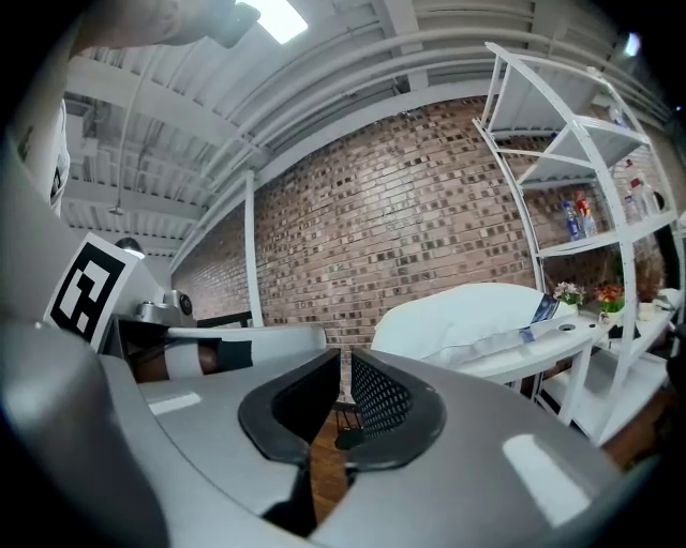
The spot at pixel (x=381, y=226) is how far from the camera?
107.2 cm
What's the distance to the spot at pixel (x=375, y=194) from the camera position?
109.4 cm
If you measured straight from the spot at pixel (x=279, y=187) to the spot at pixel (x=375, y=194) with a ruler, what would you get?
107.2 cm
Is the spot at pixel (x=219, y=380) located more distant from the camera compared to the spot at pixel (x=361, y=149)?
no
which one is more distant the spot at pixel (x=230, y=183) or the spot at pixel (x=279, y=187)
the spot at pixel (x=230, y=183)
Can you estimate how far the spot at pixel (x=361, y=149) is from the spot at pixel (x=483, y=221)?
105.7 cm
